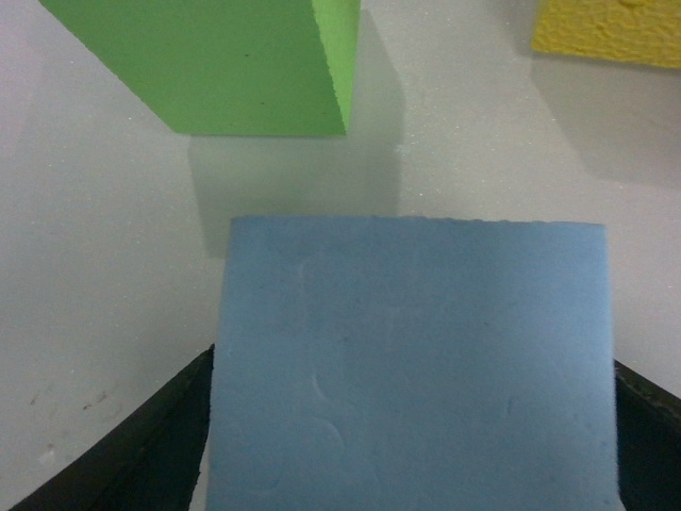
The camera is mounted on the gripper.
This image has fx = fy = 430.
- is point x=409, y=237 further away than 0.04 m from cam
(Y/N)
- Y.
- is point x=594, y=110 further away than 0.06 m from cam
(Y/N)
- Y.
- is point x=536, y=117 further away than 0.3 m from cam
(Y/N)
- N.
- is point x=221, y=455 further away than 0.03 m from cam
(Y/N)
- Y.
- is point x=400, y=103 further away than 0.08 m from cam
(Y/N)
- Y.
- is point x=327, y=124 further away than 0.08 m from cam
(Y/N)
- Y.
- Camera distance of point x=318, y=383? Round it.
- 0.07 m.
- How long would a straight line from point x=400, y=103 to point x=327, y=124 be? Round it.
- 0.03 m.
